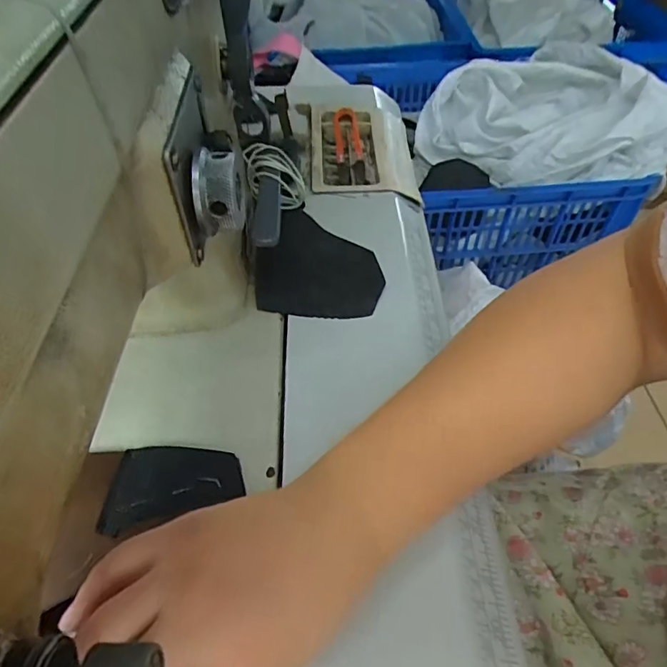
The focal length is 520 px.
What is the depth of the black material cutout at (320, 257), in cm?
41.1
